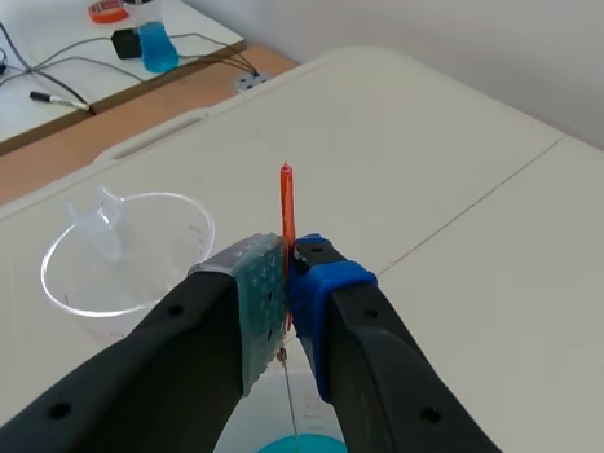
Estimate how far from the lens the point at (166, 223) is.
=> About 32.3 centimeters.
Tell me: the point at (208, 60) or the point at (89, 157), which is nearer the camera?
=> The point at (89, 157).
Would you say the point at (559, 366) or the point at (464, 234) is farther from the camera?
=> The point at (464, 234).
Estimate the camera's range to the point at (128, 29).
=> About 106.1 centimeters.
Say whether the point at (132, 165) is located less than 30 centimeters from the camera that shot this.
=> No.
